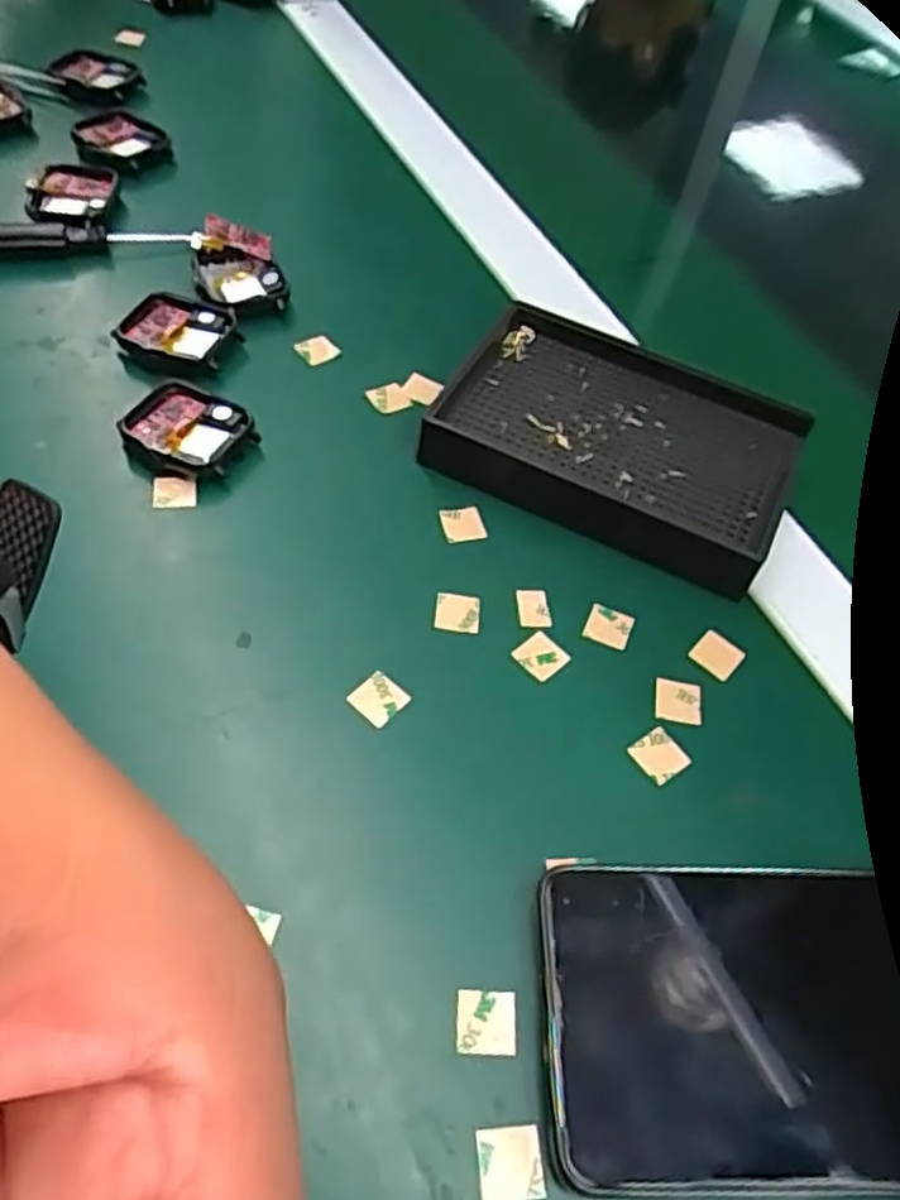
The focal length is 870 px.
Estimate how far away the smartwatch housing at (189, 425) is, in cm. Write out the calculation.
Edges: (118, 432), (259, 433)
True size ≈ 5.4 cm
Apparent size = √((259 − 118)² + (433 − 432)²) = 141 px
Depth = focal length × true size ÷ apparent size = 870 × 5.4 ÷ 141 = 33.3 cm
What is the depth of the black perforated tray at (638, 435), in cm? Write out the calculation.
Edges: (457, 374), (783, 513)
True size ≈ 14.1 cm
Apparent size = √((783 − 457)² + (513 − 374)²) = 354 px
Depth = focal length × true size ÷ apparent size = 870 × 14.1 ÷ 354 = 34.7 cm
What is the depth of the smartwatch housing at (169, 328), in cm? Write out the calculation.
Edges: (129, 312), (242, 340)
True size ≈ 5.0 cm
Apparent size = √((242 − 129)² + (340 − 312)²) = 116 px
Depth = focal length × true size ÷ apparent size = 870 × 5.0 ÷ 116 = 37.5 cm
